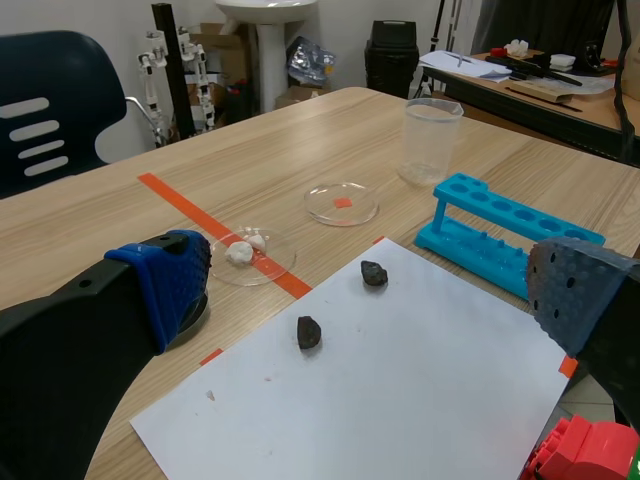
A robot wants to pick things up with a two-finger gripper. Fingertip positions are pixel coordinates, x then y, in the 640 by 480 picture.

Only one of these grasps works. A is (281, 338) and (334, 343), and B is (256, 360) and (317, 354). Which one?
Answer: A

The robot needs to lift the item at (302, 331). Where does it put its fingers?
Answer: [[283, 337], [333, 336]]

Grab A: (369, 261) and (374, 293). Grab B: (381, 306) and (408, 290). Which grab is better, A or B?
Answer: A

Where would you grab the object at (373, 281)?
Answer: [[353, 292], [386, 265]]

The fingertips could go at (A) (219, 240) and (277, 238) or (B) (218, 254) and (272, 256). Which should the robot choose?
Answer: B

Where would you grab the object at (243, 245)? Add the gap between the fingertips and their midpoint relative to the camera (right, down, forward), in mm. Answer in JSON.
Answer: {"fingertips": [[228, 244], [266, 260]], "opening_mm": 49, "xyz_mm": [-79, 5, 405]}

